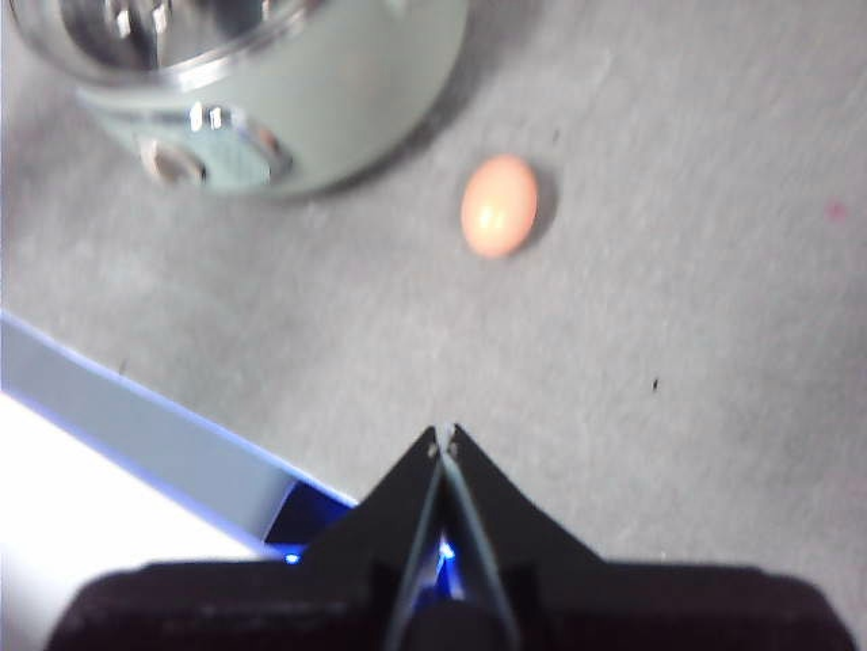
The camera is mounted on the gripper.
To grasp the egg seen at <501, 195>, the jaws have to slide right.
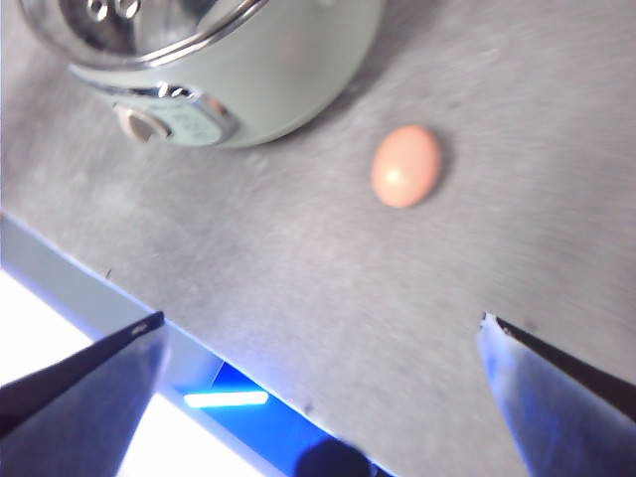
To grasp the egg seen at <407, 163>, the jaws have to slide right.
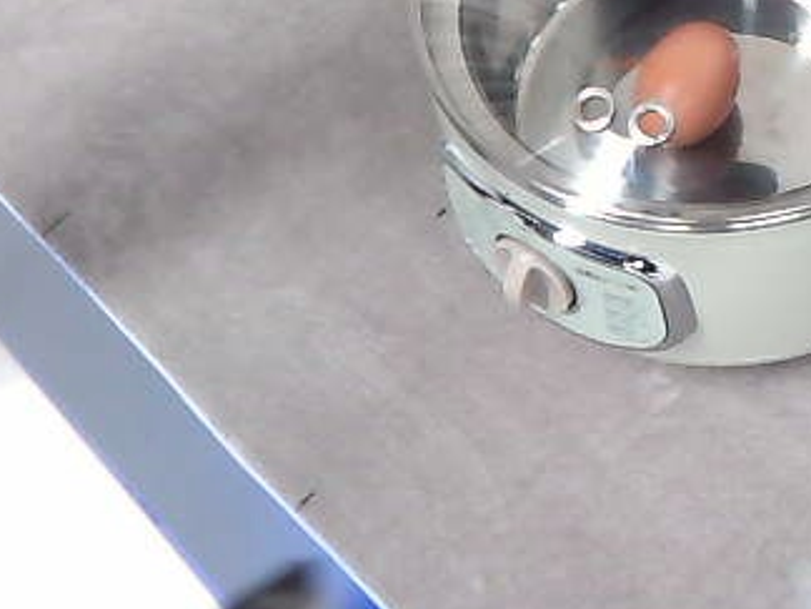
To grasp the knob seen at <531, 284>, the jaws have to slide left.
